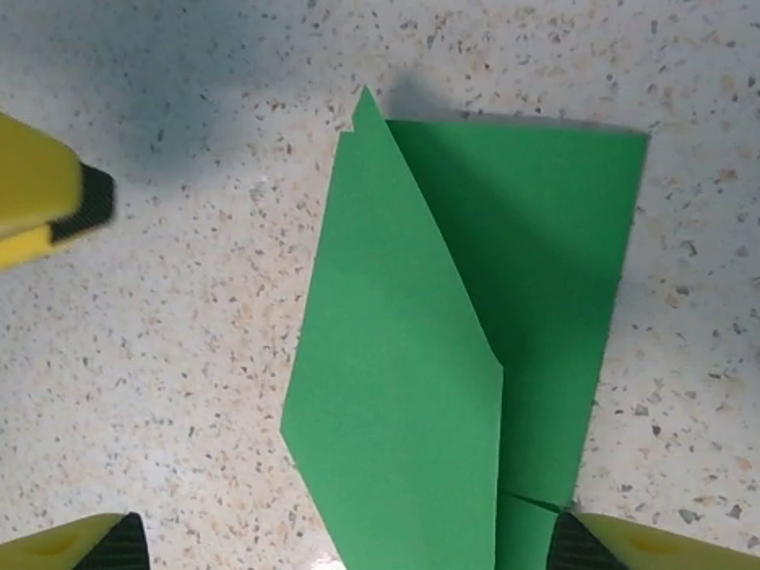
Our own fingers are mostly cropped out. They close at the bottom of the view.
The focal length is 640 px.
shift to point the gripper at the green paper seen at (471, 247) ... Right 0.037 m, then up 0.006 m.
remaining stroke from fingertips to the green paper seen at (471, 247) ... 0.109 m.
